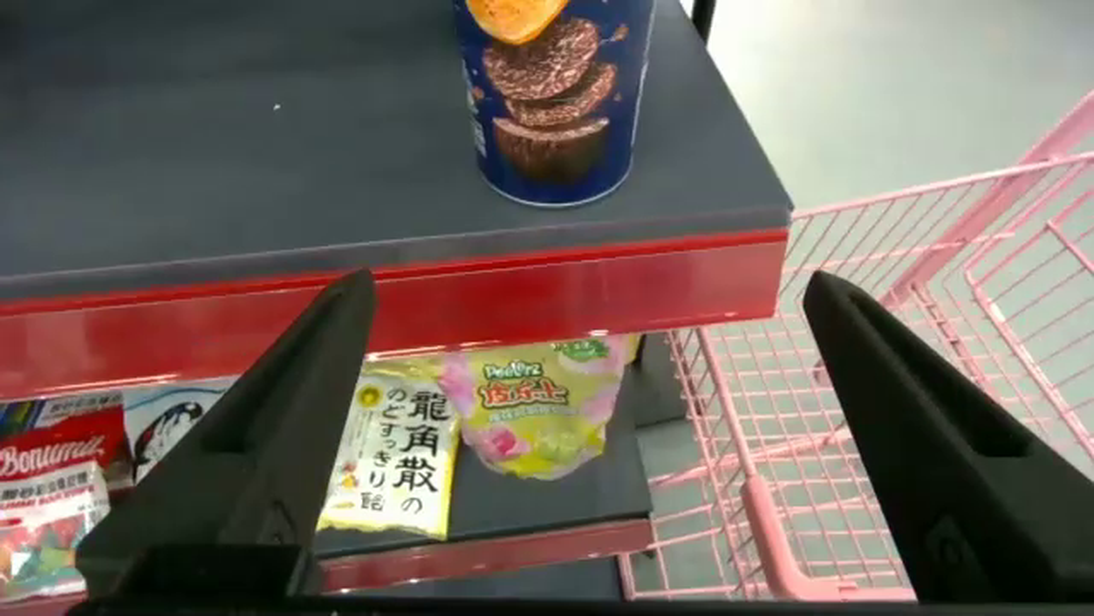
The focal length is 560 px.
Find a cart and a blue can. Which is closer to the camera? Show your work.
Cart: at (761, 522), depth: about 35.2 cm
Blue can: at (556, 52), depth: about 16.8 cm
Compare the depths: 16.8 < 35.2
Answer: blue can
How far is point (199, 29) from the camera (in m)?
0.32
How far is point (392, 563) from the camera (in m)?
0.55
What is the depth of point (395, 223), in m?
0.21
